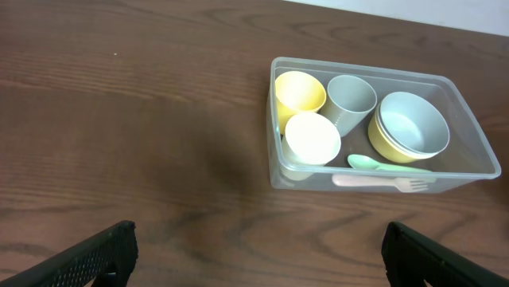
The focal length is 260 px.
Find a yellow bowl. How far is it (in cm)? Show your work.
Pixel: (387, 150)
Edges: (370, 122), (408, 162)
Size in the image = sqrt((408 - 370)^2 + (162 - 122)^2) = 55 px
Physical size ≈ 8.9 cm
Distance from the camera = focal length * physical size / size in the image = 260 * 8.9 / 55 = 42.1 cm
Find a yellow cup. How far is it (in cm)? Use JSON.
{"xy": [301, 95], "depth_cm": 41.0}
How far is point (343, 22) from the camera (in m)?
0.645
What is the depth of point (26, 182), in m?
0.334
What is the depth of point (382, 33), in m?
0.652
